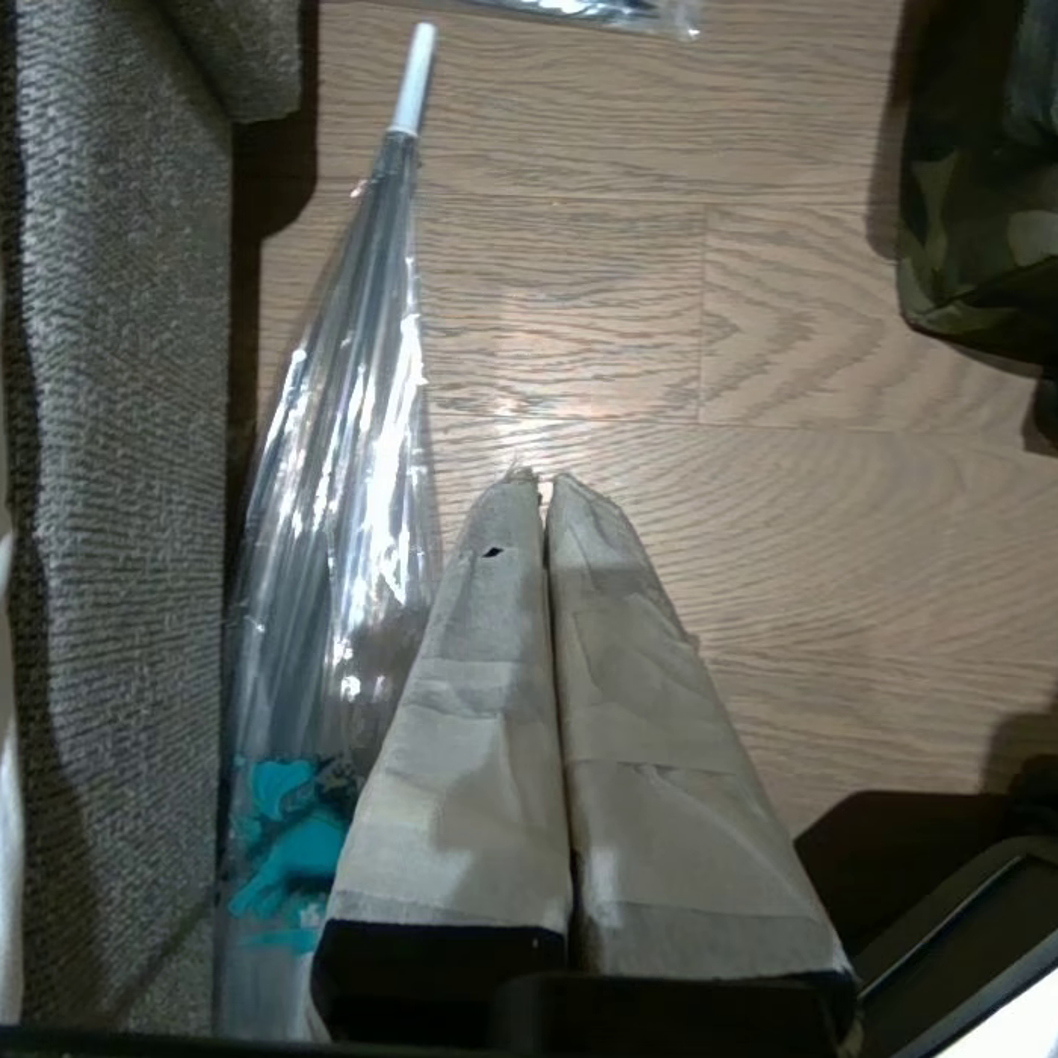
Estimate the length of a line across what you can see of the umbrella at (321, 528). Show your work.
Actual span ≈ 11.1 cm
Edges: (247, 515), (437, 549)
Span in pixels = √((437 - 247)² + (549 - 515)²) = 193 px
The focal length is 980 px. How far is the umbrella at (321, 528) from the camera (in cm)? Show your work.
Distance from the camera = focal length × actual span / span in pixels = 980 × 11.1 / 193 = 56.4 cm
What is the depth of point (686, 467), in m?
0.59
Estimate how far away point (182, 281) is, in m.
0.39
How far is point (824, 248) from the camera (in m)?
0.58
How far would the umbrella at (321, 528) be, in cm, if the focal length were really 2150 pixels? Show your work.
Distance from the camera = focal length × actual span / span in pixels = 2150 × 11.1 / 193 = 123.7 cm
